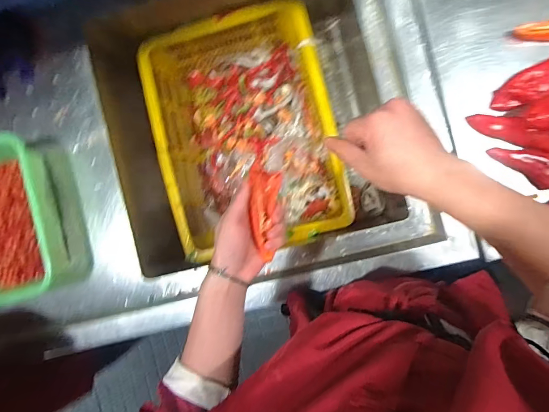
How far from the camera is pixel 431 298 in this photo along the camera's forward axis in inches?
16.62

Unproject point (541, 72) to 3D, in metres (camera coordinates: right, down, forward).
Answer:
(0.407, -0.203, 0.502)

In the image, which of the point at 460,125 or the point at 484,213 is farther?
the point at 460,125

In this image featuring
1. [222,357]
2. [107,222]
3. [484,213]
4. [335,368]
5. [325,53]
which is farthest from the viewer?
[325,53]

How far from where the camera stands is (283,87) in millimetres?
796

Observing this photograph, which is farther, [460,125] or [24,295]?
[24,295]

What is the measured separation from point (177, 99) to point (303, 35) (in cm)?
32.2

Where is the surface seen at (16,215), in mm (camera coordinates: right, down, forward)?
(-464, 17, 645)

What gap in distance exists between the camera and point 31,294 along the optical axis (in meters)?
0.684

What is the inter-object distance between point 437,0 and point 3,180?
2.633 feet

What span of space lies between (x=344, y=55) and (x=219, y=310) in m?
0.662

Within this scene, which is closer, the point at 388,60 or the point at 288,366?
the point at 288,366

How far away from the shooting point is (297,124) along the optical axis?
784 millimetres

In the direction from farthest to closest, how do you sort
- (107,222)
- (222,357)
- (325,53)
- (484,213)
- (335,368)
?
1. (325,53)
2. (107,222)
3. (222,357)
4. (335,368)
5. (484,213)

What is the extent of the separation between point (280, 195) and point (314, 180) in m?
0.085

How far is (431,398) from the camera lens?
9.74 inches

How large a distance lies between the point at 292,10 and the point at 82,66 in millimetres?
416

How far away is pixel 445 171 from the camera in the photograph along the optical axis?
11.02 inches

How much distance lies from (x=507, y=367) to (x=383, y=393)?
9.4 cm

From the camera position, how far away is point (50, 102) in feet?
2.161

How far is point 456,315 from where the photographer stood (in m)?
0.408

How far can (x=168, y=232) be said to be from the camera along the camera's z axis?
84.5cm

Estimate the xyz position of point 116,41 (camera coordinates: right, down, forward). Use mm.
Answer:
(-308, -322, 691)
